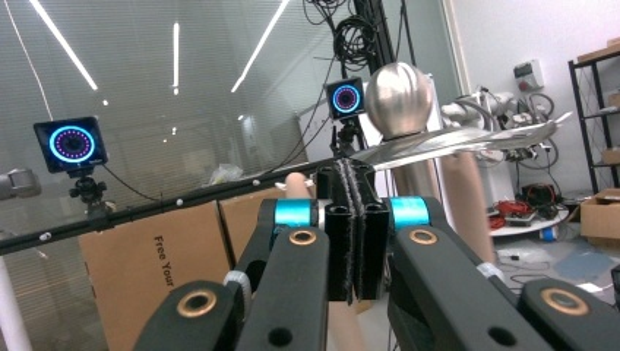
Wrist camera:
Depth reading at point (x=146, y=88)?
2.38 m, roughly.
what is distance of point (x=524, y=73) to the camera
Depth: 2.80 m.
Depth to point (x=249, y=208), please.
The camera is 1.77 m from point (x=249, y=208).
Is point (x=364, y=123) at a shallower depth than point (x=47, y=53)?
Yes.
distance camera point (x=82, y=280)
2.11 m.
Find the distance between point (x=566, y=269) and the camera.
The depth is 1.88 m.
